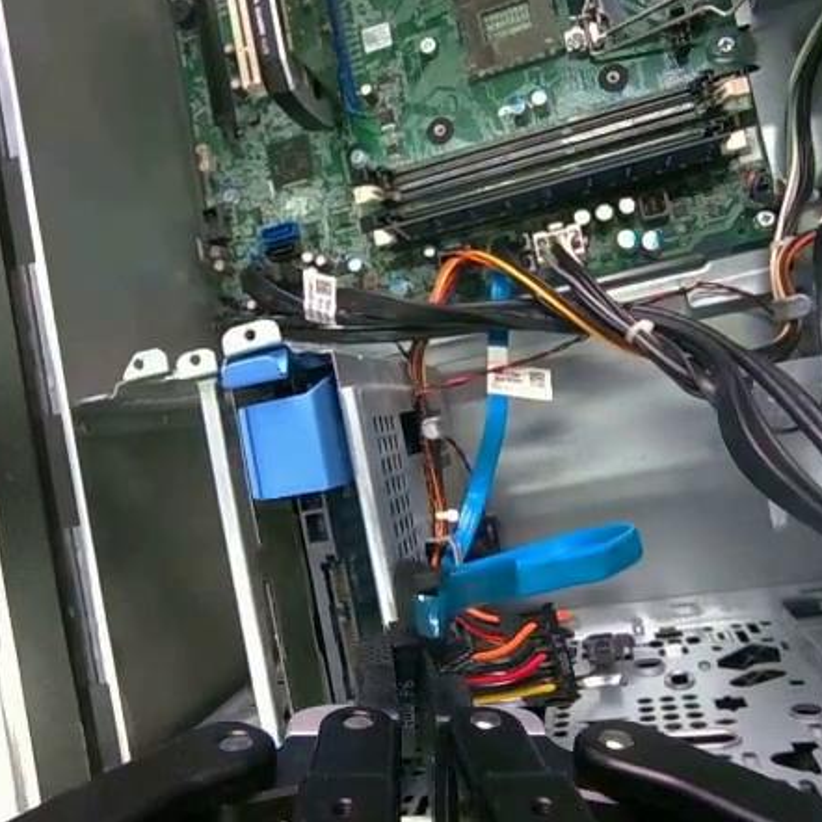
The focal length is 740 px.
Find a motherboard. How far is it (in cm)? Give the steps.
Position in the image: (410, 99)
Opposite edges: (193, 121), (748, 89)
Span in pixels = √((748 - 193)² + (121 - 89)²) = 556 px
True span ≈ 24.7 cm
Depth = focal length × true span / span in pixels = 740 × 24.7 / 556 = 32.9 cm
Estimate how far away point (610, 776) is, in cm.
10.3
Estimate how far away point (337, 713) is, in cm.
11.6
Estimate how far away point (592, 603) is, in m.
0.328
